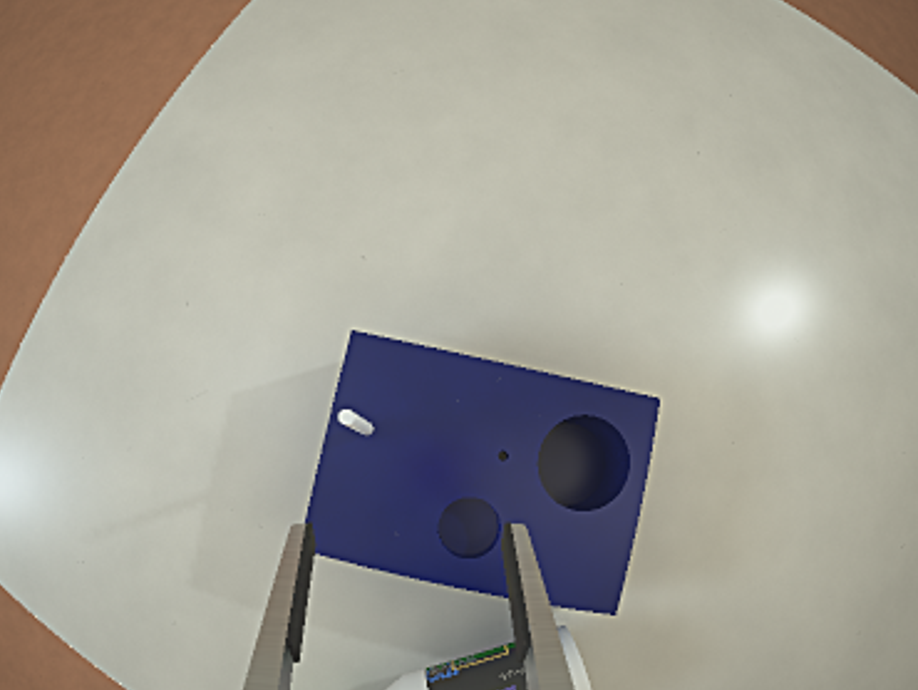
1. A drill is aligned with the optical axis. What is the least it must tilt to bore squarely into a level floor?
~13 degrees
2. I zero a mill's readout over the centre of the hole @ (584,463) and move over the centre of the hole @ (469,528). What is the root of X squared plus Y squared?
~61 millimetres
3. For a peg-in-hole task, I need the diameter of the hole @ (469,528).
~29 millimetres
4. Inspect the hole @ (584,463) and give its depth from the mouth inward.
~42 millimetres
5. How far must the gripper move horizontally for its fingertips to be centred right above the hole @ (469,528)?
~24 millimetres
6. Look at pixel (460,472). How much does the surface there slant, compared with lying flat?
~0 degrees
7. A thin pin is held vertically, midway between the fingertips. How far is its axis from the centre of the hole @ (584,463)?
~78 millimetres
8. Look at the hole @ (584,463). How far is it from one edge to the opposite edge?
~45 millimetres
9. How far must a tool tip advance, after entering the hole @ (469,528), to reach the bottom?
~12 millimetres
